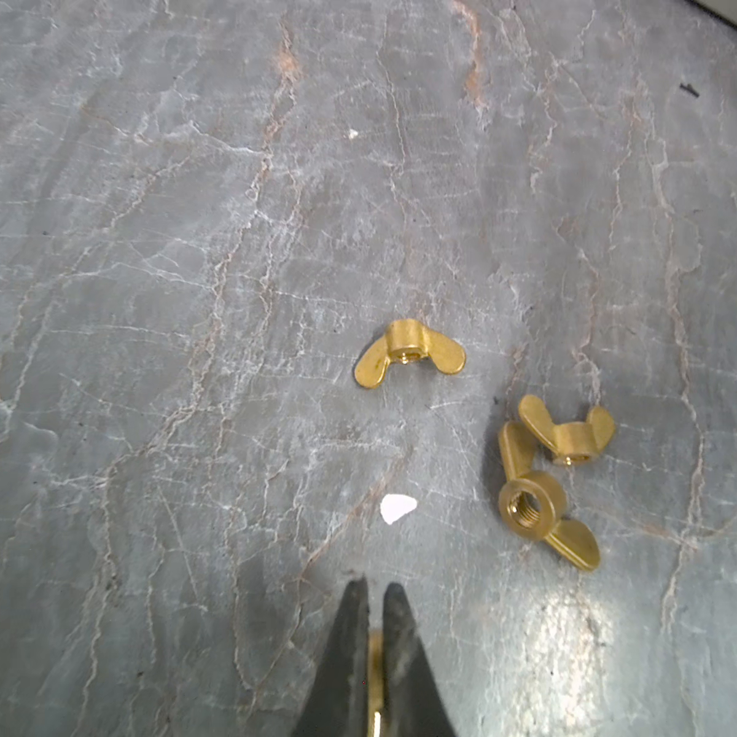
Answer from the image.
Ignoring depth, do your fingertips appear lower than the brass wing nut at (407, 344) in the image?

Yes.

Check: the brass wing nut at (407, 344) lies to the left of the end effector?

No.

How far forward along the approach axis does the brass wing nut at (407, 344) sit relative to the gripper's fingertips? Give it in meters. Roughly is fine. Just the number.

0.07

